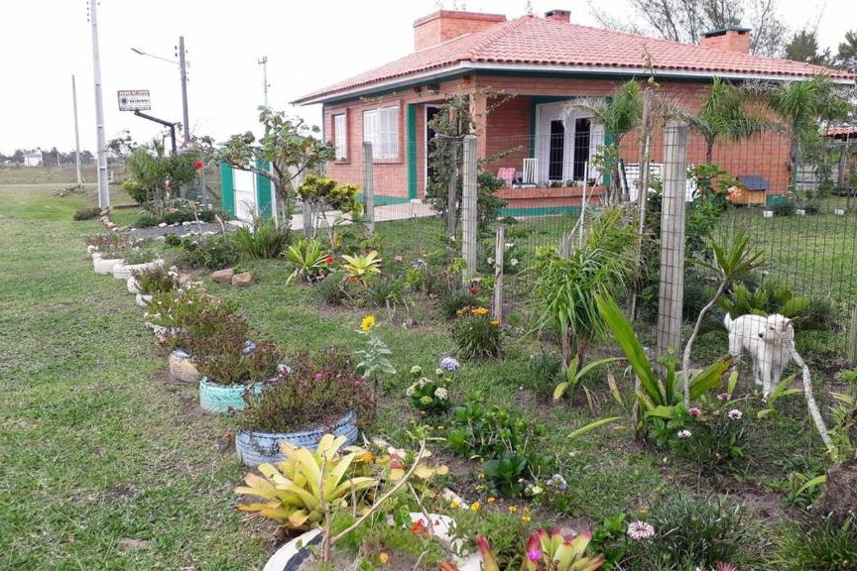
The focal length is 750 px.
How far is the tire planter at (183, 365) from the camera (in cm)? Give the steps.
Edge pixels: (183, 351), (183, 382)
Actual size ≈ 21.8 cm
Size in pixels = 382 - 351 = 31 px
Depth = focal length * actual size / size in pixels = 750 * 21.8 / 31 = 527.4 cm
